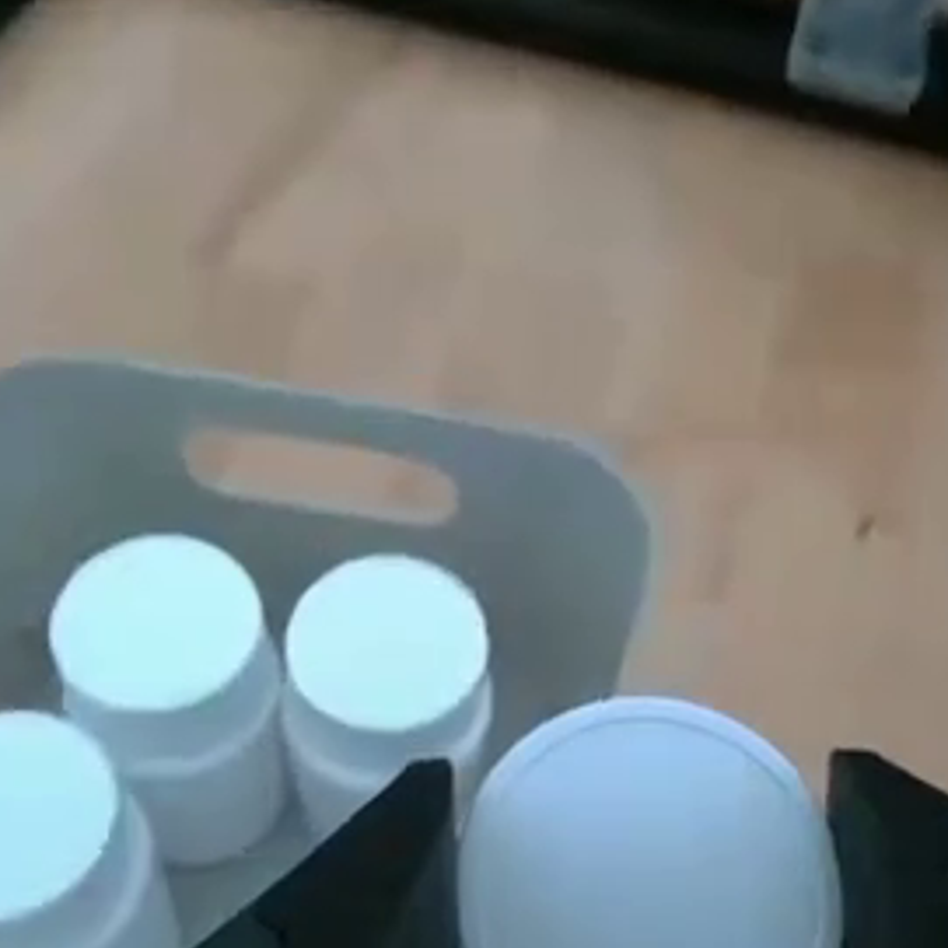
### If you number the objects in this photo along a horizontal line so that the round cap near 645,865 gets a larger number than the white bottle cap near 162,655, do you start counting from the left or right?
Left

### If the white bottle cap near 162,655 were pushed sideways toward the image's nearest edge, would it go left or right?
Left

### With a dark bar growing down from the image's top, would the white bottle cap near 162,655 stay uncovered longer than the round cap near 645,865?
No

